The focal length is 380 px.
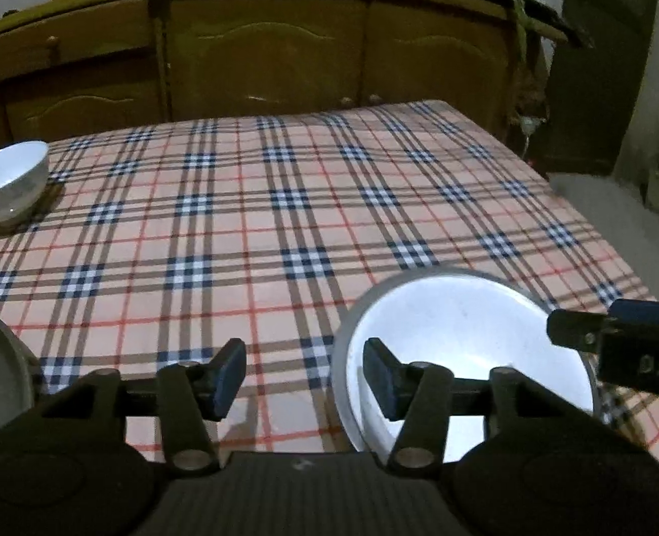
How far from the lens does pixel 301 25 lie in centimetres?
58.4

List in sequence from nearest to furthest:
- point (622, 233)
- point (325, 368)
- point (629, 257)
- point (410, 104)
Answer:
point (325, 368) < point (410, 104) < point (629, 257) < point (622, 233)

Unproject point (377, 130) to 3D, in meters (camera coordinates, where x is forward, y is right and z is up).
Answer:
(0.552, 0.076, 0.211)

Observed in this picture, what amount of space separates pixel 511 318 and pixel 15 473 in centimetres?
25.5

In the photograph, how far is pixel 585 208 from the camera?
140.9cm

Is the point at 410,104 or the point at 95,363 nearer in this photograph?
the point at 95,363

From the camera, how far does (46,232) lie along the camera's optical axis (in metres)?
0.31

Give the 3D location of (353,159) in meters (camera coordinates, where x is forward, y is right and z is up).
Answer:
(0.466, 0.031, 0.137)

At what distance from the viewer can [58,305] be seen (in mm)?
252

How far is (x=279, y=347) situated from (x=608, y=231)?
1.64 meters

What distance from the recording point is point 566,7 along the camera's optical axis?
101.5cm

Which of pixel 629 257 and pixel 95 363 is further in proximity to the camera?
pixel 629 257

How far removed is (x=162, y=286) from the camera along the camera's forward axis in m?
0.28

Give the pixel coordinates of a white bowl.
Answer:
[3,181]

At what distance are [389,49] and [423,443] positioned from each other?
744mm

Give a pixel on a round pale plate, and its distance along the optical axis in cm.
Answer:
(458,346), 23.1 cm

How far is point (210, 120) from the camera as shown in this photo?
0.54m

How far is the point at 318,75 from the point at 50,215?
0.53 m

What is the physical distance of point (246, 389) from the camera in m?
0.23
